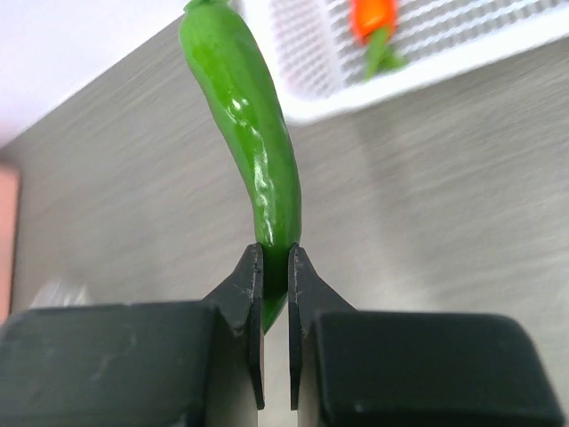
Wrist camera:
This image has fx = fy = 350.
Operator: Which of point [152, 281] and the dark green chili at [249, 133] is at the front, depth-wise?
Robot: dark green chili at [249, 133]
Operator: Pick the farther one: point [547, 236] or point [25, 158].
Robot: point [25, 158]
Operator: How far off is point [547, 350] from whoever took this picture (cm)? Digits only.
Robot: 3.2
